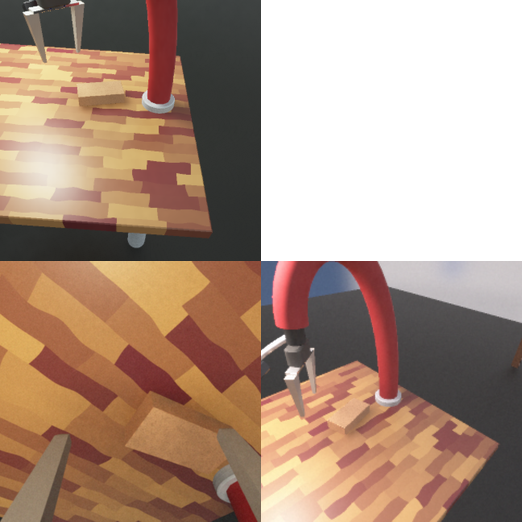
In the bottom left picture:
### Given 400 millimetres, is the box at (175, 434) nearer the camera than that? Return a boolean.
true

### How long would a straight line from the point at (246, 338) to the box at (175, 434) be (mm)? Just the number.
120

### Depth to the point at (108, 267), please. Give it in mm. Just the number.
160

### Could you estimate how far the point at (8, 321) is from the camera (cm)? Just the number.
18.0

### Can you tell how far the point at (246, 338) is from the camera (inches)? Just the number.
7.7

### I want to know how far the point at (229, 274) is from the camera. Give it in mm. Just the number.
165

